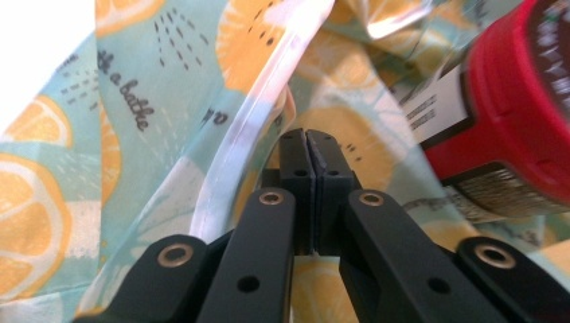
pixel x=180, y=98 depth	0.08 meters
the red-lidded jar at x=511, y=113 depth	0.08 meters
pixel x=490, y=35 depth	0.09 meters
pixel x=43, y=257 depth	0.08 meters
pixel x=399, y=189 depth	0.10 meters
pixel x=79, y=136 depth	0.09 meters
